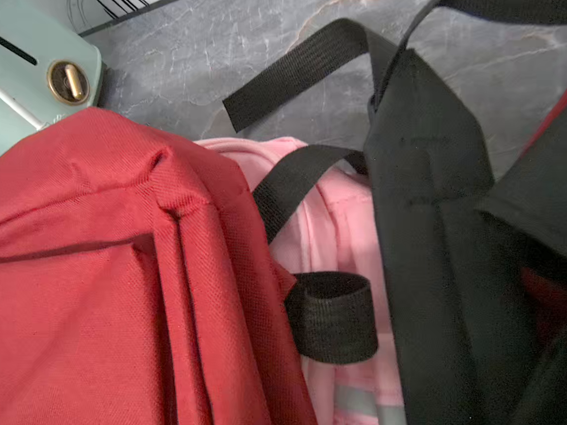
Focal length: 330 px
the pink backpack at (349, 230) compared to the spot at (517, 69), nearer: The pink backpack at (349, 230)
camera depth of the spot at (292, 11): 11 inches
camera depth of the spot at (77, 3): 19 inches
